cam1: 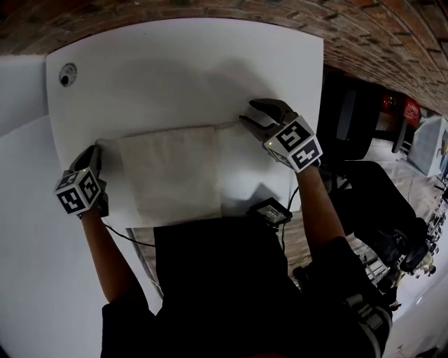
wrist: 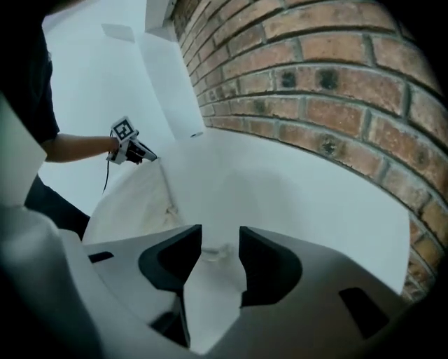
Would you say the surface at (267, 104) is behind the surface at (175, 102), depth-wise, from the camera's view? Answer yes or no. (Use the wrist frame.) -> no
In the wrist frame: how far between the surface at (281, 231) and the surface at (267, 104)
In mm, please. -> approx. 267 millimetres
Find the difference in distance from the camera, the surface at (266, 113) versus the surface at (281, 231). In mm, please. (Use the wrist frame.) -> approx. 129 millimetres
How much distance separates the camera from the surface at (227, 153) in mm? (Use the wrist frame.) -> approx. 278 millimetres
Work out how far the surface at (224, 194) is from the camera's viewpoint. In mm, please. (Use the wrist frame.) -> approx. 176 millimetres
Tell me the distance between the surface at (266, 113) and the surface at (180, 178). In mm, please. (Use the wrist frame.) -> approx. 268 millimetres
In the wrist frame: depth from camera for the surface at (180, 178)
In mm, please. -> approx. 246 millimetres
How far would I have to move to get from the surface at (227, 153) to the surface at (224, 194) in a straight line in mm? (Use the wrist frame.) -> approx. 137 millimetres
